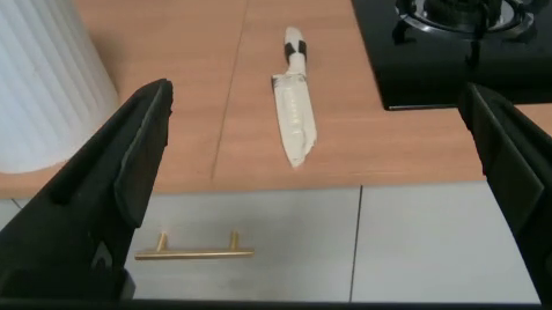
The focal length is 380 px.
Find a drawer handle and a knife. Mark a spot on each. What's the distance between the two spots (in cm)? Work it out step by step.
Drawer handle: pixel (161, 252), depth ≈ 51.0 cm
Knife: pixel (297, 130), depth ≈ 43.3 cm
Difference across the image ≈ 25.0 cm
Depth difference = 51.0 - 43.3 = 7.7 cm
Distance = sqrt(difference across the image^2 + depth difference^2) = sqrt(25.0^2 + 7.7^2) = 26.2 cm
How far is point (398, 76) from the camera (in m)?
0.51
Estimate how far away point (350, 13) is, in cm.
65.7
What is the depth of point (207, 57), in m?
0.57
